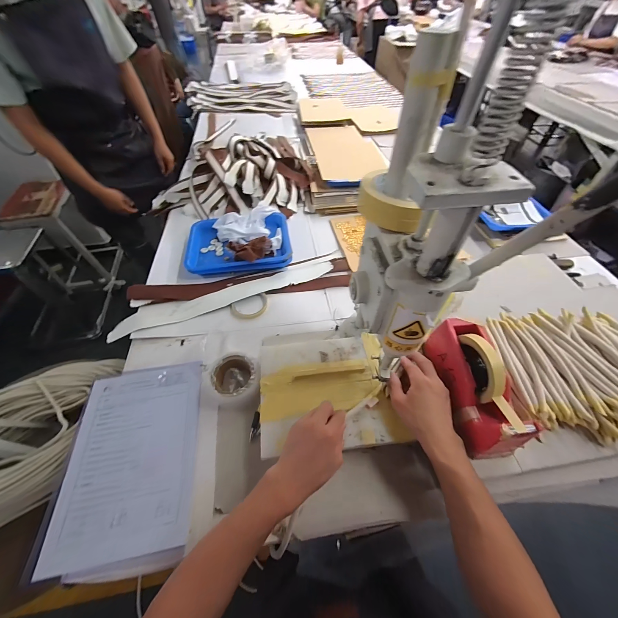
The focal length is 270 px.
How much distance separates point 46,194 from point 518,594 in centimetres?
182.8

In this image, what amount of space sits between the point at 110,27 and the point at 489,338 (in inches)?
55.48

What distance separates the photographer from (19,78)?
74.8cm

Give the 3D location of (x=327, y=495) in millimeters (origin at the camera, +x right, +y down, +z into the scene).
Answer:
(30, 301, 433)

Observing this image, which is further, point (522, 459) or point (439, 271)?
point (522, 459)

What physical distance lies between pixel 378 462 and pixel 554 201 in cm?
237.1

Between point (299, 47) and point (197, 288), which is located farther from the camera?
point (299, 47)

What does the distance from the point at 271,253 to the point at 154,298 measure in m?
0.31

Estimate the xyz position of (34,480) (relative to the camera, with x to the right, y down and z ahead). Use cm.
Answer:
(-62.4, 38.9, 61.2)

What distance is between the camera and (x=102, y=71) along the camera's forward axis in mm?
864

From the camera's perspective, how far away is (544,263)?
0.67 meters

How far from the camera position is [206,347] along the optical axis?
577 mm

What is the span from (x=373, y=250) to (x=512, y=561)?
0.41 meters

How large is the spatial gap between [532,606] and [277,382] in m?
0.41

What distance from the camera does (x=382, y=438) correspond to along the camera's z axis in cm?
42.9

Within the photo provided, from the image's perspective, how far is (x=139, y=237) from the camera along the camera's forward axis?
1.24 metres

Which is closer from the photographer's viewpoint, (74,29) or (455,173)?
(455,173)

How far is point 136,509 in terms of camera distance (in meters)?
0.41

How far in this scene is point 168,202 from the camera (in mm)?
881

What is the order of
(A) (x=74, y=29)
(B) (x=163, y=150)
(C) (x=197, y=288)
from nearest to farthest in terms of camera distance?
(C) (x=197, y=288)
(A) (x=74, y=29)
(B) (x=163, y=150)

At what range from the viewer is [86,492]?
0.42m

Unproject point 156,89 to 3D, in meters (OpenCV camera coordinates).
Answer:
(-1.007, -1.453, 1.781)

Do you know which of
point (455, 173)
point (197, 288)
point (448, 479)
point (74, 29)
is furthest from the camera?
point (74, 29)
